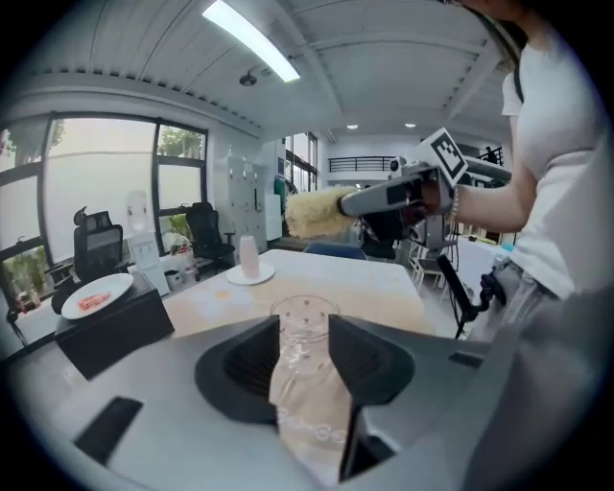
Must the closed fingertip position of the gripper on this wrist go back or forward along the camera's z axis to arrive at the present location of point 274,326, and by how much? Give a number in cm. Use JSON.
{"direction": "back", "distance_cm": 2.0}

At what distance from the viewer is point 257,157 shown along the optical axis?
2.765 meters

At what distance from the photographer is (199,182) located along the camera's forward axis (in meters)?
2.072

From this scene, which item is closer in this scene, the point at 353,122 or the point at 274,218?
the point at 353,122

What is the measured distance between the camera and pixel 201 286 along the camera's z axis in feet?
1.192

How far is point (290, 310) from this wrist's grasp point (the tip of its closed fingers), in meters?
0.207

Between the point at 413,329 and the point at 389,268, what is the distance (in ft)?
0.958

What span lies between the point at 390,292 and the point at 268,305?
12.26 inches

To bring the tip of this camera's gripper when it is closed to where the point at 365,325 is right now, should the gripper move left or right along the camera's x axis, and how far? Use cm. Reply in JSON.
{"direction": "right", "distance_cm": 2.7}

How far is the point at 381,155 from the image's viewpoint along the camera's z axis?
4000 mm

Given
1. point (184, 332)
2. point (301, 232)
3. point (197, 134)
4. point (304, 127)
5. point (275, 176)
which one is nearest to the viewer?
point (301, 232)

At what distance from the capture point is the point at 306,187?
478.1 centimetres

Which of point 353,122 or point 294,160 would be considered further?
point 294,160

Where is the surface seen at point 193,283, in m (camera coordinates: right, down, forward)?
(-1.566, 0.546, 1.717)

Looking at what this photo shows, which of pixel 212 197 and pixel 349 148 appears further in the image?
pixel 349 148

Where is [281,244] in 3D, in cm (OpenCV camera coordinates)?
(-46.6, -1.7, 295.0)

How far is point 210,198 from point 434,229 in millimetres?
2789

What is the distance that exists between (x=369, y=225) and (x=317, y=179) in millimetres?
5551

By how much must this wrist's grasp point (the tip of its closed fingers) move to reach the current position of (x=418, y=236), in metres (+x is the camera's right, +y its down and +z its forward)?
(0.148, -0.065, 0.057)

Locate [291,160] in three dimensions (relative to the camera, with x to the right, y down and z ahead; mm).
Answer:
(-387, -2522, 3949)

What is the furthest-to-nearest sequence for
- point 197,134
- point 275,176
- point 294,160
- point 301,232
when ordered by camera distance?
point 294,160, point 275,176, point 197,134, point 301,232

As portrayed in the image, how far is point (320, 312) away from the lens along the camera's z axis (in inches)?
11.28

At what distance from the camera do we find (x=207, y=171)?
2082 millimetres

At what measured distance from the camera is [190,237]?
194.2 cm

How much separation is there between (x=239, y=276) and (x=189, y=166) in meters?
2.620

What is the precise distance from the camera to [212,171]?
2.034 meters

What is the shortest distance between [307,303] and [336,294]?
79 mm
